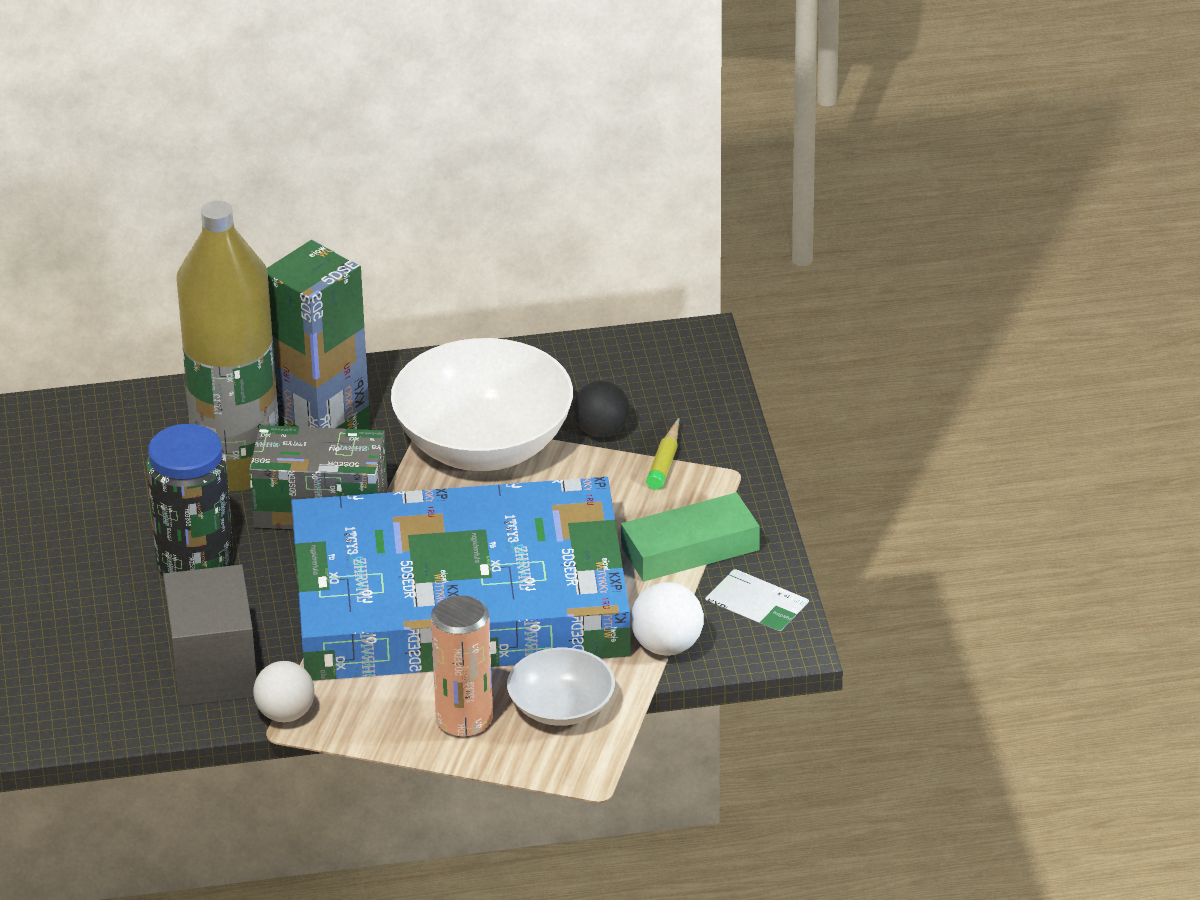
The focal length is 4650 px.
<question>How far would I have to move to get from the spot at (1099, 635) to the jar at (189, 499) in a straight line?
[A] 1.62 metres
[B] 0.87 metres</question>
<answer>A</answer>
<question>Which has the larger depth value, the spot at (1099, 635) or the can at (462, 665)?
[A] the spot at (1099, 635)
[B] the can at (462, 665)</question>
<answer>A</answer>
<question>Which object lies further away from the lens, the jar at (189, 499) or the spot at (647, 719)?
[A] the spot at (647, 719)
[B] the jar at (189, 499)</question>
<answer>A</answer>
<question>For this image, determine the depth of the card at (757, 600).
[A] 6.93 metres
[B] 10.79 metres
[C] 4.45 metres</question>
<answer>C</answer>
